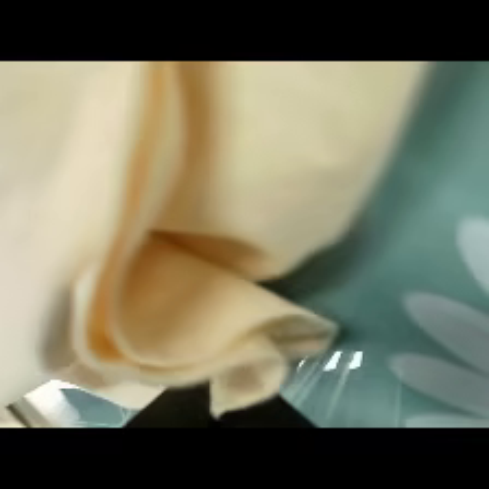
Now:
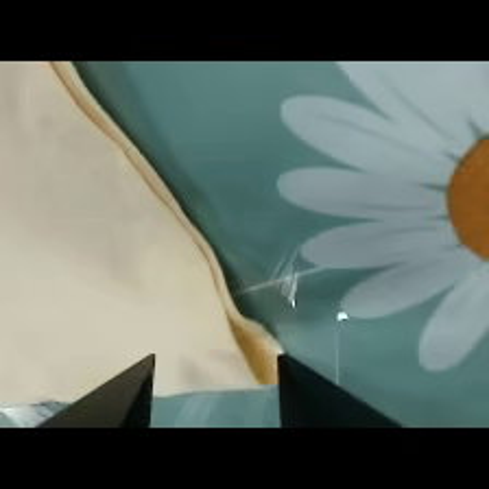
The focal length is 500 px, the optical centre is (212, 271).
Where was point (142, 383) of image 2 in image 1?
on the gripper
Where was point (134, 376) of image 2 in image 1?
on the gripper
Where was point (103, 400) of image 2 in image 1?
on the gripper
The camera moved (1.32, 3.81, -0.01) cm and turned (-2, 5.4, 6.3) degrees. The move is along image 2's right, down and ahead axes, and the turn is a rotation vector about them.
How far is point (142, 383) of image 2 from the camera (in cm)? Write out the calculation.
Same point in image 1: it moves with the camera, so can't triangulate
Depth ~ 16.8 cm
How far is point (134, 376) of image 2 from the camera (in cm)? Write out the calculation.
Same point in image 1: it moves with the camera, so can't triangulate
Depth ~ 16.8 cm
